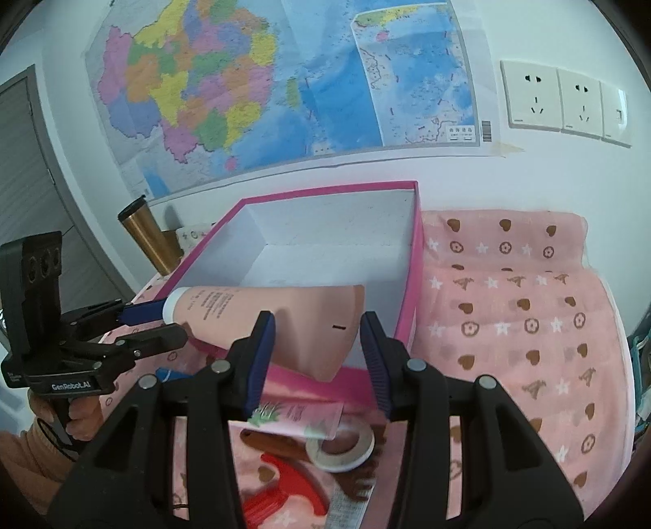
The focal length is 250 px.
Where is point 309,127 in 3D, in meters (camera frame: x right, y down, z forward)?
(-0.010, -0.183, 0.324)

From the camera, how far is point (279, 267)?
41.3 cm

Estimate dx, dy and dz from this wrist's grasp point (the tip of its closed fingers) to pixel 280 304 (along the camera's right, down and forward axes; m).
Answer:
(-0.020, -0.009, 0.005)

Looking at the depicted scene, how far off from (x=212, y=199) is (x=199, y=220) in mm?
103

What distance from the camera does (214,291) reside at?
16.8 cm

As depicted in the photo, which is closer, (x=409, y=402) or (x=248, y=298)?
(x=409, y=402)

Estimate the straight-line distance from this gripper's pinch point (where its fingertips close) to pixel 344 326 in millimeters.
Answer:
16

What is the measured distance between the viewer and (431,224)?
31.9 cm

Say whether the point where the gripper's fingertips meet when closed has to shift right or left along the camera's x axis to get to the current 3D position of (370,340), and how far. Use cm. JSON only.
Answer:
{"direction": "right", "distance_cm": 2.2}

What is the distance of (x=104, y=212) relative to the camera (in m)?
0.882

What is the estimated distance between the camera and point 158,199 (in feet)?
1.948

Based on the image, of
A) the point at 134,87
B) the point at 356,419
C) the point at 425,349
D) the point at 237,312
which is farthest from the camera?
the point at 134,87

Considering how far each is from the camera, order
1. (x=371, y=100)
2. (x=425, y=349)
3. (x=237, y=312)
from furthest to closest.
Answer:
(x=371, y=100)
(x=425, y=349)
(x=237, y=312)

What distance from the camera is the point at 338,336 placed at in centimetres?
11.8

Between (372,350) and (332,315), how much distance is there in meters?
0.034

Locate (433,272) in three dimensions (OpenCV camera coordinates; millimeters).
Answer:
(157, 23, 309)

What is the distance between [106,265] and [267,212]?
134.3 centimetres

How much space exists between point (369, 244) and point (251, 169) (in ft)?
0.787

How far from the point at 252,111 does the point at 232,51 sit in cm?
11.2

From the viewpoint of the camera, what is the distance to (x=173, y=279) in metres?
0.299

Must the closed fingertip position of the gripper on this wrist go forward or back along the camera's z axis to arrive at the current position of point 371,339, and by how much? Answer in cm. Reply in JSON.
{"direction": "back", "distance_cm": 3.2}

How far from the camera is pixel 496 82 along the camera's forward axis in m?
0.181

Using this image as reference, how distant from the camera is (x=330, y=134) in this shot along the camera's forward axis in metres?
0.321

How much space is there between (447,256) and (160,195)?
2.249 feet

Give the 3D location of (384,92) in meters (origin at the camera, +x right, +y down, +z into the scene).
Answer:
(0.085, -0.201, 0.254)

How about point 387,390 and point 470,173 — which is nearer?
point 387,390

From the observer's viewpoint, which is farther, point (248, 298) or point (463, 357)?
point (463, 357)
